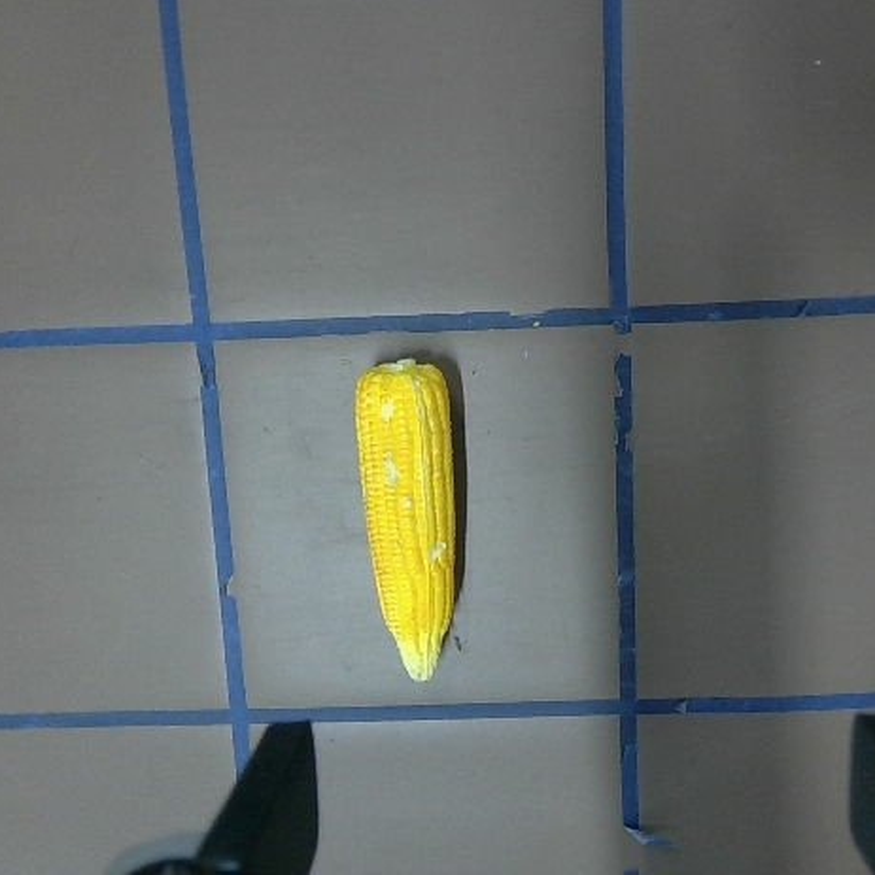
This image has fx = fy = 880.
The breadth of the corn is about 4.7 cm.
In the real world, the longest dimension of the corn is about 18.4 cm.
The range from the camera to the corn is 46.1 cm.
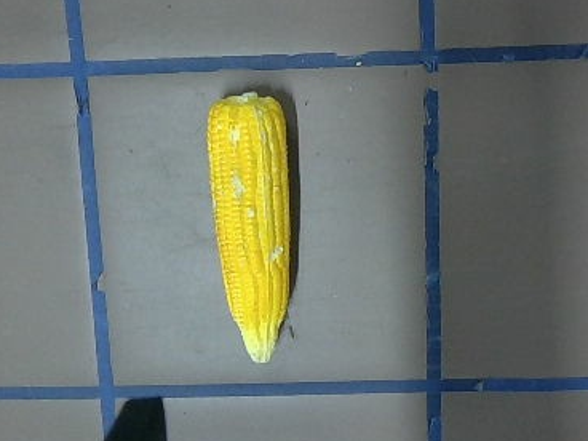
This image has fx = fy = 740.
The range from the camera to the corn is 46.5 cm.
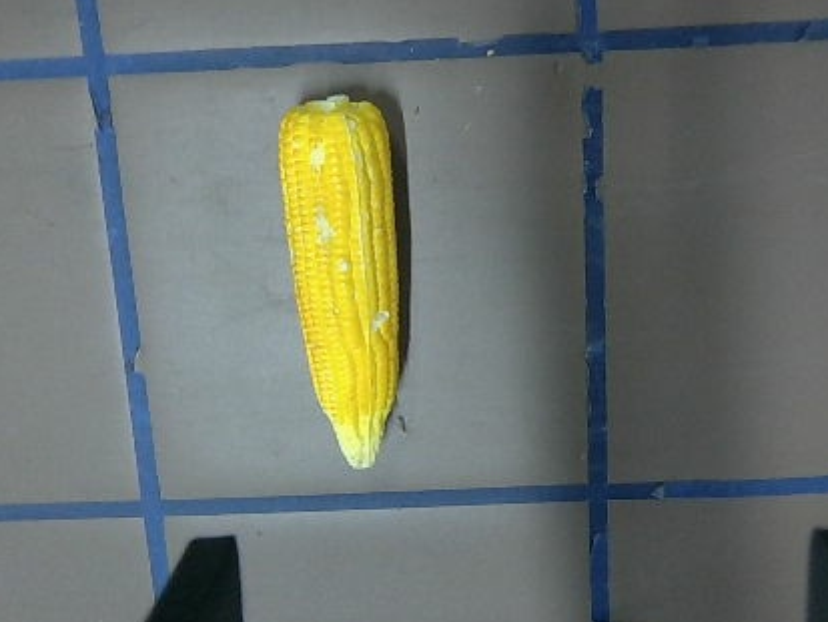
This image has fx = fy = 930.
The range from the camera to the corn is 41.1 cm.
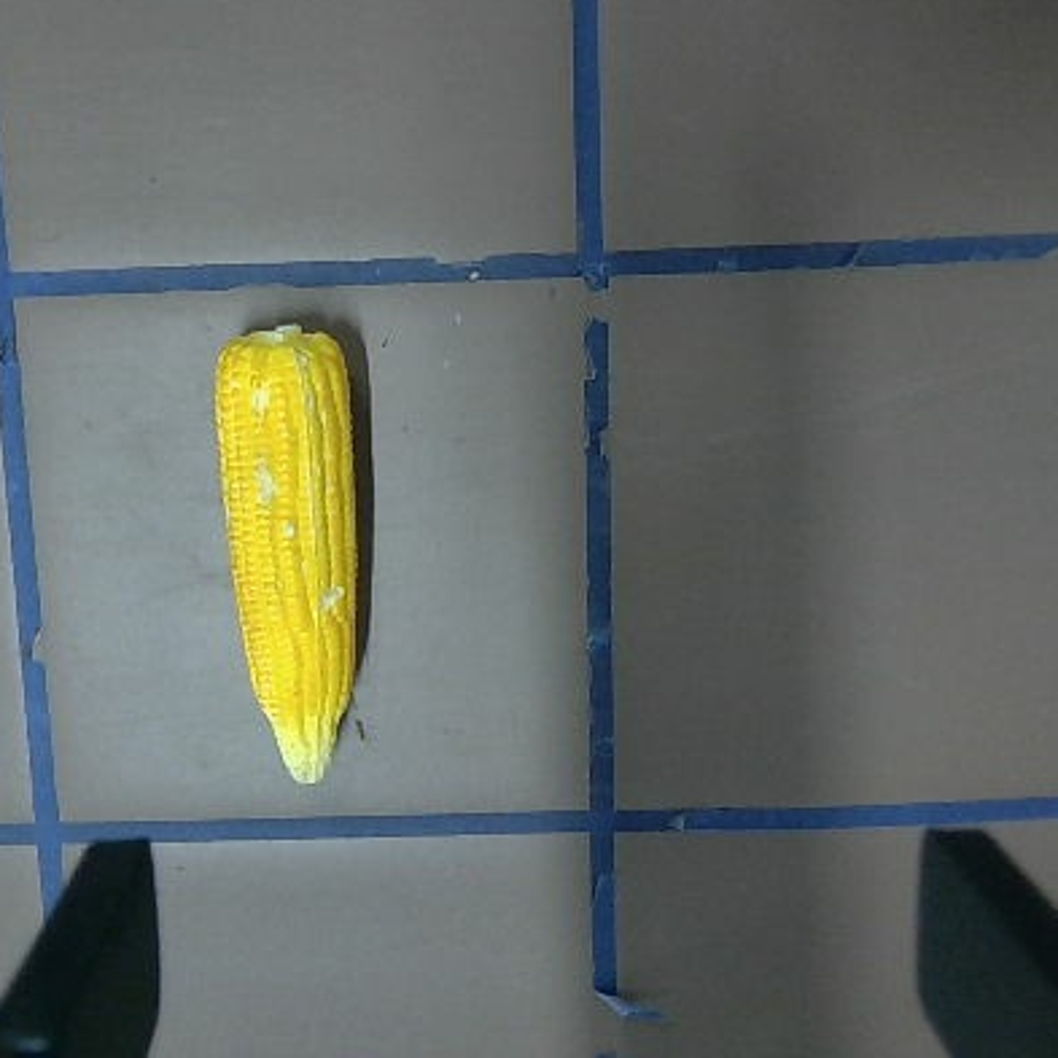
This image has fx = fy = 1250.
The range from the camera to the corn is 46.0 cm.
